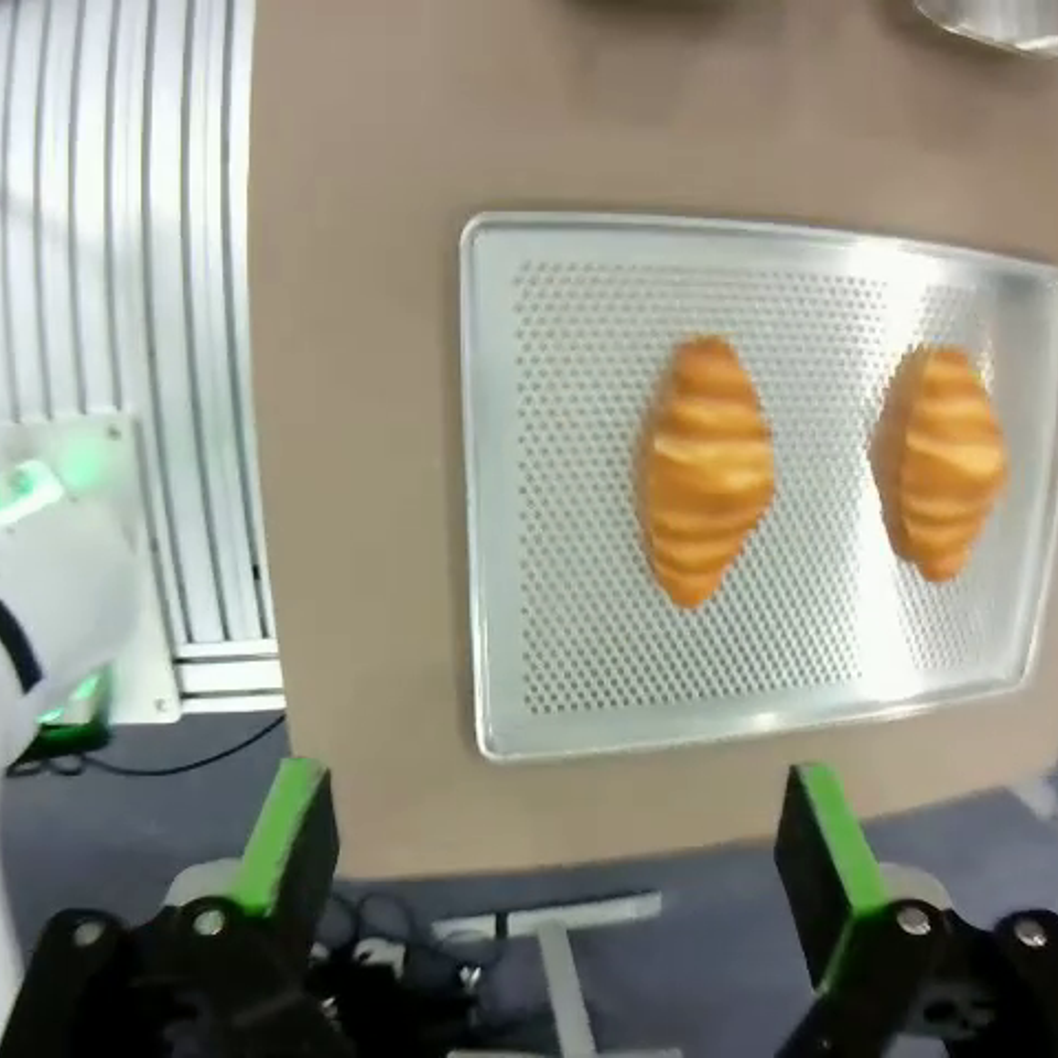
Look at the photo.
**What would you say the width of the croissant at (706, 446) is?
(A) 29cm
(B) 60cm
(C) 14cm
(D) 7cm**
(D)

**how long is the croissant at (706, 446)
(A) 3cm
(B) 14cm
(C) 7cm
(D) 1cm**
(B)

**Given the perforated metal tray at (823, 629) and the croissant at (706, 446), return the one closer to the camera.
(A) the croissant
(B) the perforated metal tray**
(A)

